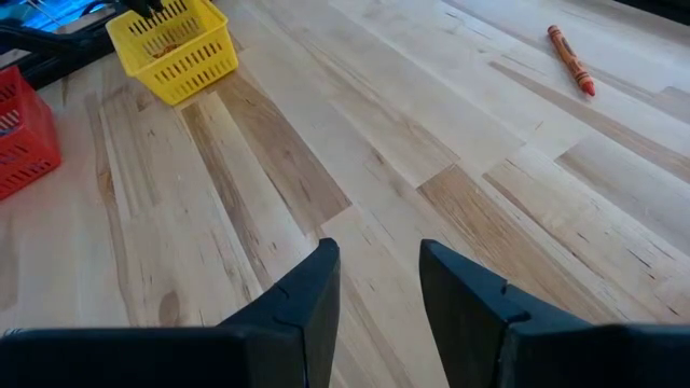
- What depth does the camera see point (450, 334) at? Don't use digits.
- Eight centimetres.
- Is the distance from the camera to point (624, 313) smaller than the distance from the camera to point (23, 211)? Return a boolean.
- True
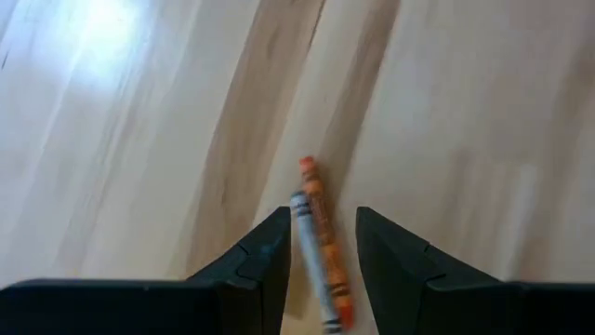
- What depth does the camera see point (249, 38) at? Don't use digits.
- Twenty centimetres.
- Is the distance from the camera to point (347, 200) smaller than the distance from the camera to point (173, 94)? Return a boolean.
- True
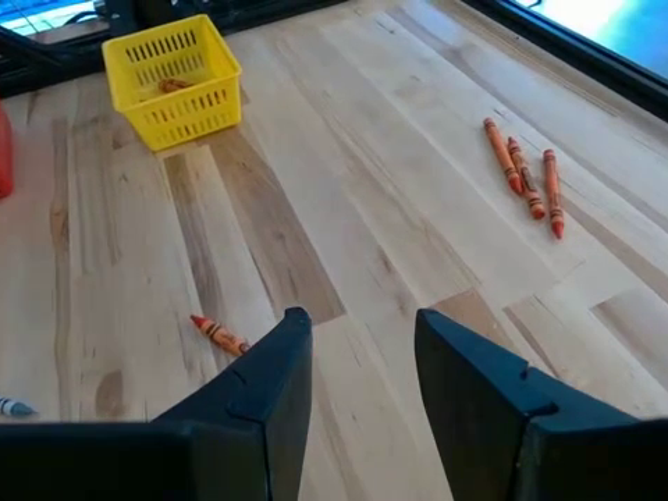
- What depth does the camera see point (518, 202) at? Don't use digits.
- Thirty-four centimetres.
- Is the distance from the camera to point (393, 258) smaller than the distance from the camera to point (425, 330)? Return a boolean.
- False
